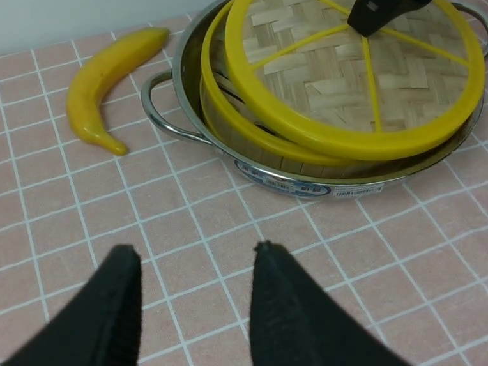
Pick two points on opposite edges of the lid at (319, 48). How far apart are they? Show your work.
True size: about 22.1 cm
Endpoints: (229, 10), (470, 113)
Size in pixels = sqrt((470 - 229)^2 + (113 - 10)^2) = 262 px
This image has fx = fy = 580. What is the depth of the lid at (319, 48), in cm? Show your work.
Depth = focal length * true size / size in pixels = 580 * 22.1 / 262 = 48.9 cm
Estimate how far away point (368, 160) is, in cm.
46.3
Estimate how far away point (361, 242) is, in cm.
48.8
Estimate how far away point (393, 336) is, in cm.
43.6
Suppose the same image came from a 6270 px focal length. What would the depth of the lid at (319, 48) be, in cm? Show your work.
Depth = focal length * true size / size in pixels = 6270 * 22.1 / 262 = 528.9 cm
